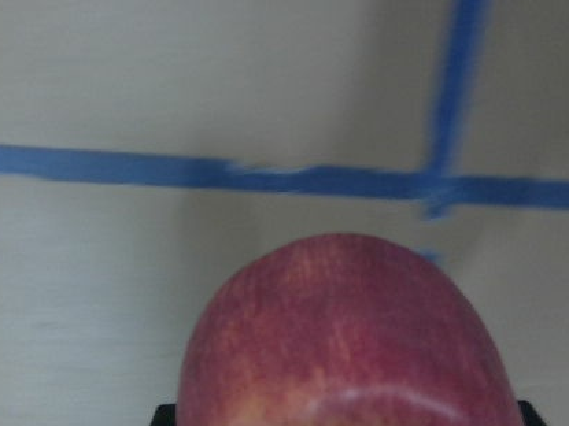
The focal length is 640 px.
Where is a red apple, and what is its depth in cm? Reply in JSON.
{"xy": [347, 396], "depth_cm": 11.4}
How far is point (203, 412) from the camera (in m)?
0.122
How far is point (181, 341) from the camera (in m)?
0.213
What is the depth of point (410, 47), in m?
0.183
